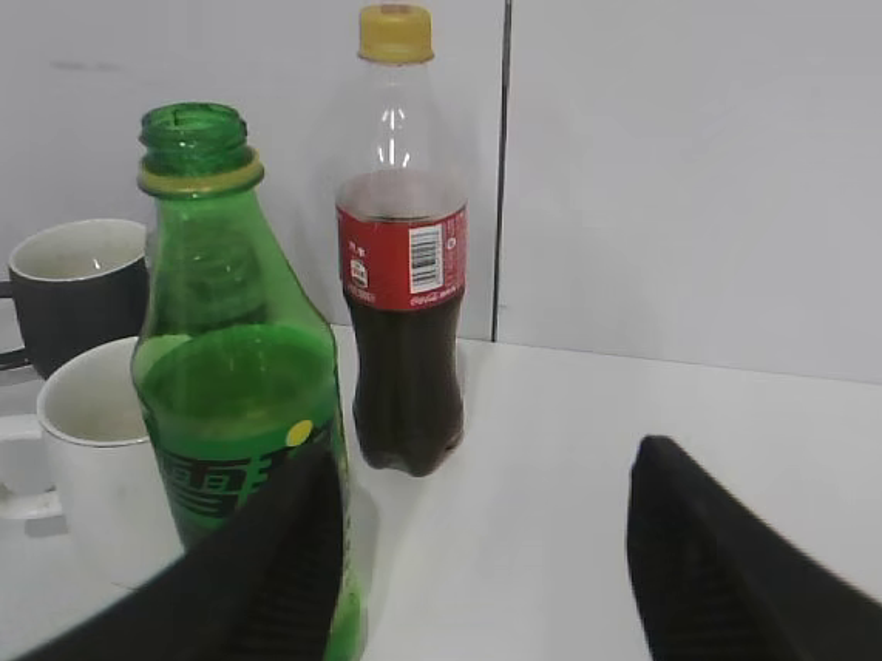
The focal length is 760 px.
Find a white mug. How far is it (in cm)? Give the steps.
Location: (108, 490)
Endpoints: (55, 372), (99, 571)
Apparent span = √((99 - 55)² + (571 - 372)²) = 204 px
Real span ≈ 9.8 cm
Depth = focal length × real span / apparent span = 760 × 9.8 / 204 = 36.5 cm
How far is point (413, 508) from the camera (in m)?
0.392
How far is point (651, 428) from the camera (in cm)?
46.7
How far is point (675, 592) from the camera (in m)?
0.097
